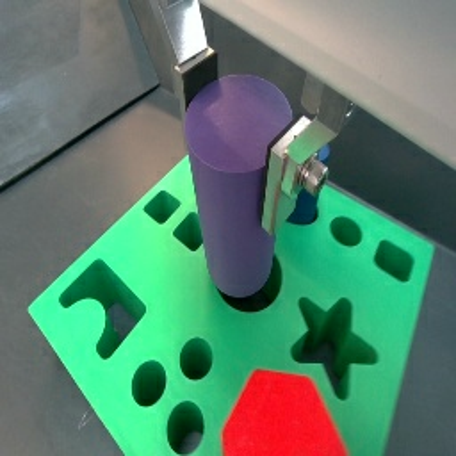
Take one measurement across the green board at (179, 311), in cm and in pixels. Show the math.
True span ≈ 25.7 cm
Endpoints: (51, 286), (407, 356)
Span in pixels = sqrt((407 - 51)^2 + (356 - 286)^2) = 363 px
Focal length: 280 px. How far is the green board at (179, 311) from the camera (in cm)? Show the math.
Distance from the camera = focal length * true span / span in pixels = 280 * 25.7 / 363 = 19.8 cm
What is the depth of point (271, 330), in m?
0.190
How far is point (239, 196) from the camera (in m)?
0.131
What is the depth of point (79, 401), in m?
0.217
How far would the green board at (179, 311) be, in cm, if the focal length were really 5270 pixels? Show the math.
Distance from the camera = focal length * true span / span in pixels = 5270 * 25.7 / 363 = 373.1 cm
